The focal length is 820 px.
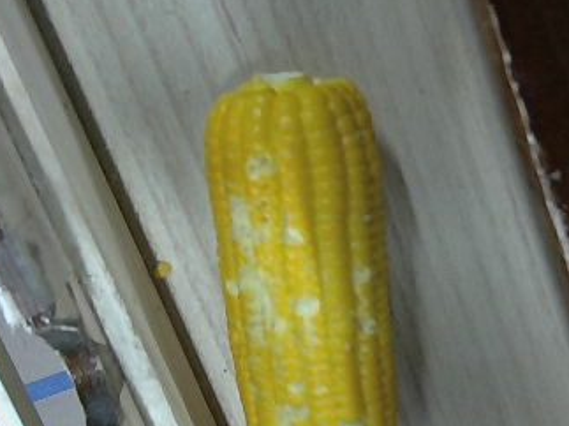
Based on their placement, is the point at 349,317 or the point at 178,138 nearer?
the point at 349,317

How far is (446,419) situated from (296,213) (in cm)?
11.5

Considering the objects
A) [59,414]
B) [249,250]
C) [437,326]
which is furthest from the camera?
[59,414]

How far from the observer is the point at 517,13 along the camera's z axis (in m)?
0.170

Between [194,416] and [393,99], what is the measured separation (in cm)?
11.9

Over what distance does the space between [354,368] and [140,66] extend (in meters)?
0.114

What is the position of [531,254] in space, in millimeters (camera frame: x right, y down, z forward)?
(82, 14, 275)

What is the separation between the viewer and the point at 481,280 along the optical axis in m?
0.277

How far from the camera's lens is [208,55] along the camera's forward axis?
0.844ft

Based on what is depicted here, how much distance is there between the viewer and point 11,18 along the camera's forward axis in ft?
0.757

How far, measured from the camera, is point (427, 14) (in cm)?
25.7

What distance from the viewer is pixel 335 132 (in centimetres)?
21.9

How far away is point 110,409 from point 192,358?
0.053m

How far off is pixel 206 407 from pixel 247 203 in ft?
0.291

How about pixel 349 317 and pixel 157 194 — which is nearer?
pixel 349 317

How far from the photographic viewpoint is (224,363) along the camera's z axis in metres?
0.275

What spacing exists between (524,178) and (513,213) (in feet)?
0.040

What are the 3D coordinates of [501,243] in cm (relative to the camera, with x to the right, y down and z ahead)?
(7.2, 1.0, 27.4)

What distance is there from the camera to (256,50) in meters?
0.258

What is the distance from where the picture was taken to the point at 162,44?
0.255 metres

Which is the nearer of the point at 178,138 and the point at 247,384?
the point at 247,384

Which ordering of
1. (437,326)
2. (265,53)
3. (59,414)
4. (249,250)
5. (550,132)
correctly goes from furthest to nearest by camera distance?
(59,414)
(437,326)
(265,53)
(249,250)
(550,132)

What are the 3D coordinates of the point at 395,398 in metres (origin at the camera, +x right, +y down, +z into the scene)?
(0.033, 0.055, 0.244)
